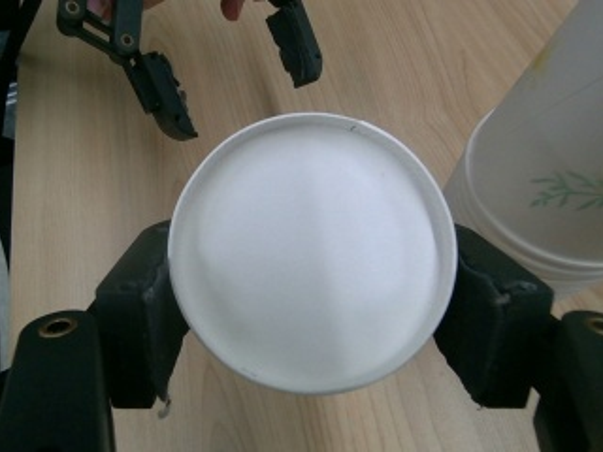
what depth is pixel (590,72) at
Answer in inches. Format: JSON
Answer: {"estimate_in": 4.0}
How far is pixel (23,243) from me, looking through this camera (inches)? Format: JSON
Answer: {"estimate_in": 10.8}
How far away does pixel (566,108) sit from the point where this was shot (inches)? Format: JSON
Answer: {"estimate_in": 4.3}
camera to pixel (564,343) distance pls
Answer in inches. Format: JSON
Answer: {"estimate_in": 2.6}
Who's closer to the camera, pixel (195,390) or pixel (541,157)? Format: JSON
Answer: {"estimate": "pixel (541,157)"}
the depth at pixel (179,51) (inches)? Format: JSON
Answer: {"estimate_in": 13.1}
